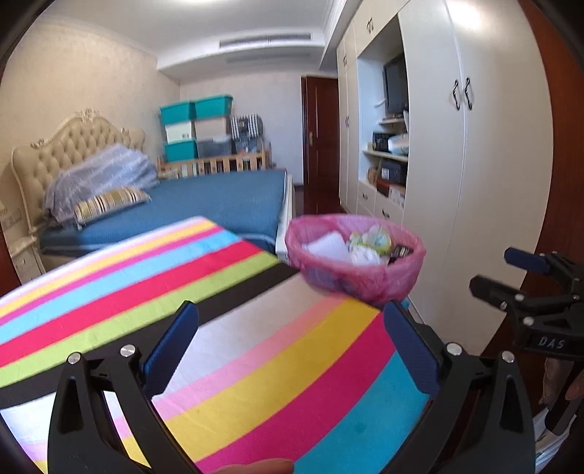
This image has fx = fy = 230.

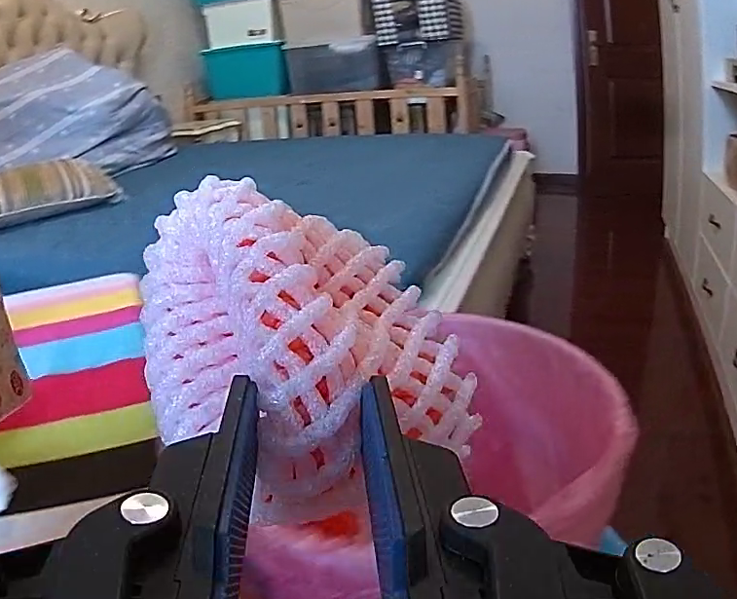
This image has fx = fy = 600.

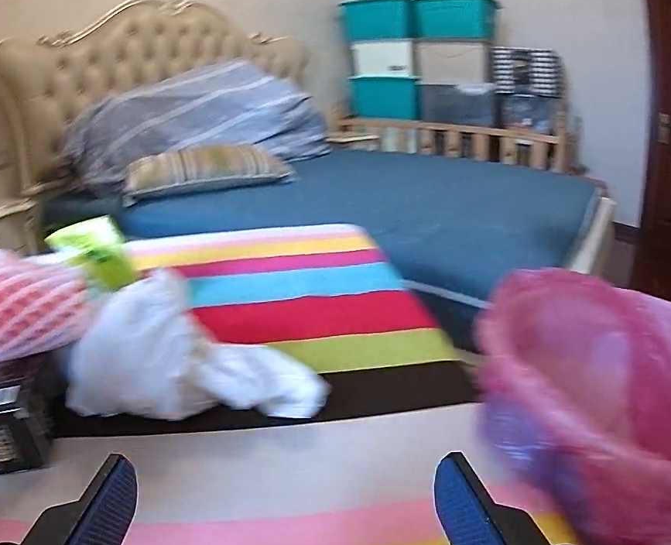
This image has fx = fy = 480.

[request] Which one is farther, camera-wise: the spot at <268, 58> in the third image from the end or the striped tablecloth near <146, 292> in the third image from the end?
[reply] The spot at <268, 58> in the third image from the end
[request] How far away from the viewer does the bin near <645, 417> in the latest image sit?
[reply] 31.7 centimetres
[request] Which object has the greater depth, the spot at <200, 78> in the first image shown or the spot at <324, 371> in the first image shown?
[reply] The spot at <200, 78> in the first image shown
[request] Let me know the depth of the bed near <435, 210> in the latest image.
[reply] 121.3 centimetres
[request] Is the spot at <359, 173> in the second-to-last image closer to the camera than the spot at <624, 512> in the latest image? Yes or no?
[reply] No
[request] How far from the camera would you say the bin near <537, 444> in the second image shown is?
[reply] 36.6 centimetres
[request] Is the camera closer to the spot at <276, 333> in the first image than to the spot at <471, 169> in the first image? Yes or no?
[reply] Yes
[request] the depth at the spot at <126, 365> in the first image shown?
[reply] 5.1 centimetres
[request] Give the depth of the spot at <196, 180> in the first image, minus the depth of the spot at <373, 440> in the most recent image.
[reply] 165.4 centimetres
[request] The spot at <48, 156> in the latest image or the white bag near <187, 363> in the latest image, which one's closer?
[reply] The white bag near <187, 363> in the latest image
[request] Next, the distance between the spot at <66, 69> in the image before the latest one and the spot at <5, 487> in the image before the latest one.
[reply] 222.0 centimetres
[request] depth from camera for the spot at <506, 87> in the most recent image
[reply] 293.9 centimetres
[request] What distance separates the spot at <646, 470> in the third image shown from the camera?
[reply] 15.3 centimetres
